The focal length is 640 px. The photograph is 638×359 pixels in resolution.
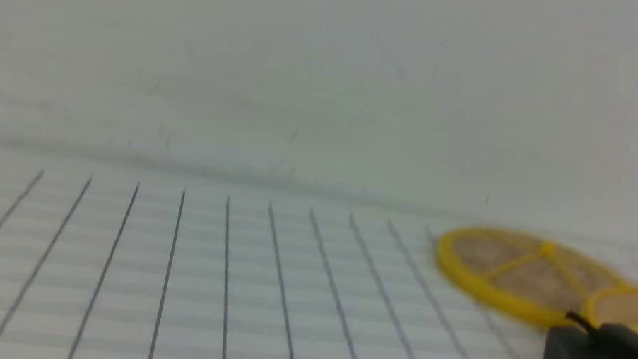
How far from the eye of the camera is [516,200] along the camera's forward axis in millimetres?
778

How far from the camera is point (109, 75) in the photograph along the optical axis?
663 mm

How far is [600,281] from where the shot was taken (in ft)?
1.991

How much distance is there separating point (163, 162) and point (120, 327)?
1.022 ft

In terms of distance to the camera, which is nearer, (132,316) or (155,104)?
(132,316)

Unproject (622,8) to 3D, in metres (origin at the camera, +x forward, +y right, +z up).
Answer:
(0.704, 0.333, 0.187)

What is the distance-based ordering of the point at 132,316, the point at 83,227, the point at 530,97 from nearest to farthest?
the point at 132,316 → the point at 83,227 → the point at 530,97

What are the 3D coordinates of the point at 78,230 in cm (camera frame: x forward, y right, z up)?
(52.8, -19.6, -4.2)

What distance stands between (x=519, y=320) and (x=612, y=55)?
34.8 centimetres

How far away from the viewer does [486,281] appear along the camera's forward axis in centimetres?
58.1

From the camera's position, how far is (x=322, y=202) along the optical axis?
2.346 feet

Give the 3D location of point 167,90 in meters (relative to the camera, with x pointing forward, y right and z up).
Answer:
(0.675, -0.157, 0.093)

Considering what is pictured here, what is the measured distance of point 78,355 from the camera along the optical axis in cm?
38.0

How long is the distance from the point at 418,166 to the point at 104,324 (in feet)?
1.422

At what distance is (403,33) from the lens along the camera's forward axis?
686 millimetres

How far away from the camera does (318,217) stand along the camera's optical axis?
0.672 meters

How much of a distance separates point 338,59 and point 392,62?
0.194 feet

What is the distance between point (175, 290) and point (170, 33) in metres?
0.296

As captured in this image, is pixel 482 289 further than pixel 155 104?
No

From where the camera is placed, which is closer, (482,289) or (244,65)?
(482,289)

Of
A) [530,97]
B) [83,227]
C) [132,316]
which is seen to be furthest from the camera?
[530,97]

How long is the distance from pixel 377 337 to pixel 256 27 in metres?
0.351

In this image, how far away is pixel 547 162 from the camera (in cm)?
76.4
